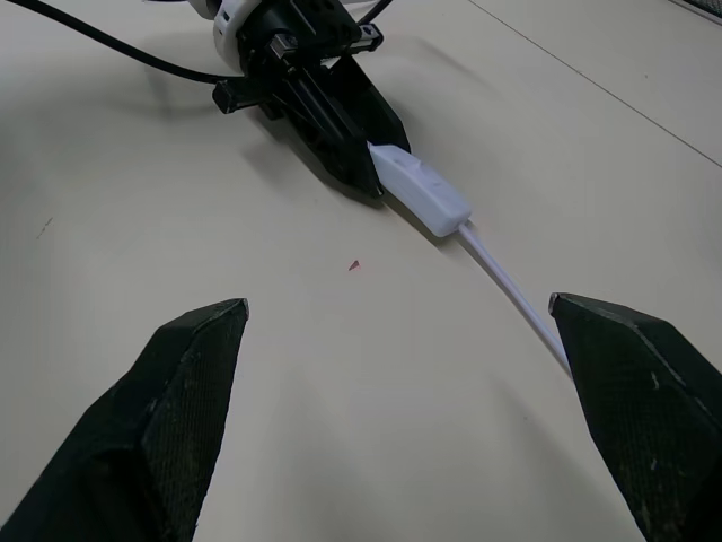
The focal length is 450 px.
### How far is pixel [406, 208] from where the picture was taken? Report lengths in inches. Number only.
9.1

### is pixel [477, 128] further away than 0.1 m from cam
yes

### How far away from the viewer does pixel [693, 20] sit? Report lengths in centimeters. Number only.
38.5

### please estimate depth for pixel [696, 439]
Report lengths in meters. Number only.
0.059

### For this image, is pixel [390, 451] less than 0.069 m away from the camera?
no

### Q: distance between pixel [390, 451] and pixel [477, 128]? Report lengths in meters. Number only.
0.206

